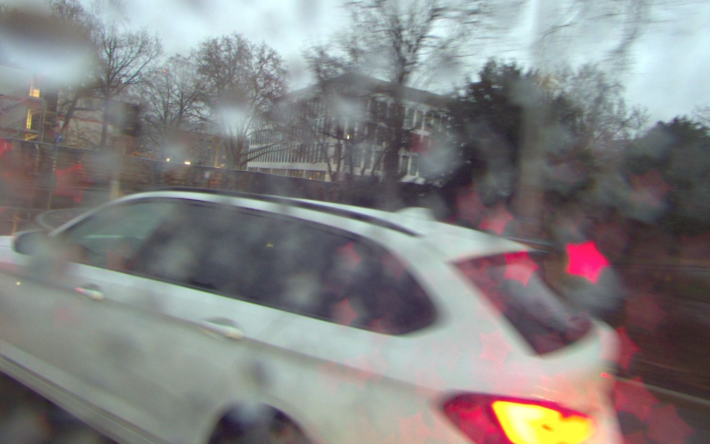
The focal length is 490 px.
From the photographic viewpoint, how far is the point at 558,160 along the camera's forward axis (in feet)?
77.5

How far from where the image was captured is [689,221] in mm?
32103

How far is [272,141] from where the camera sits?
214 ft

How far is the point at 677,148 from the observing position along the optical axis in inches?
1414

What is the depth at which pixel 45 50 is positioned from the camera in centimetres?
6424

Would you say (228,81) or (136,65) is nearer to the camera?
(136,65)

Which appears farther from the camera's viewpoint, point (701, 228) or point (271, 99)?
point (271, 99)

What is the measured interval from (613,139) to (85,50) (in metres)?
37.0

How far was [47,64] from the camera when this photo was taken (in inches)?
2451

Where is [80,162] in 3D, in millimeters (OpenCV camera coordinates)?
(-17908, -3740, 31974)

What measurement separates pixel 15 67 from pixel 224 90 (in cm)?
2176

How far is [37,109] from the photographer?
4962 centimetres

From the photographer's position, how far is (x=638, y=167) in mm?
37442

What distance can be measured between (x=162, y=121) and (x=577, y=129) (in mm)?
57413

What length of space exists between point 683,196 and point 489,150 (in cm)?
1956

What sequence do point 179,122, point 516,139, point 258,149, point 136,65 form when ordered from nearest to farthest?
point 516,139
point 136,65
point 179,122
point 258,149

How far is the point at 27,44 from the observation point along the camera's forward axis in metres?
63.1

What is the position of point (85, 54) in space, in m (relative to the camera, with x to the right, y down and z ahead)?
(-16.60, -9.97, 29.97)

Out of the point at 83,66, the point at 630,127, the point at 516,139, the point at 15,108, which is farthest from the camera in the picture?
the point at 15,108

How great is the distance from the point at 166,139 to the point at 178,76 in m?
8.78

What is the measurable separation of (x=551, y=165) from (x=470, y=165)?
13.8 feet

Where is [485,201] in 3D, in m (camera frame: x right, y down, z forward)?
(6.26, -0.95, 23.49)

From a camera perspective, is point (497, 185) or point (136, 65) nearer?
point (497, 185)
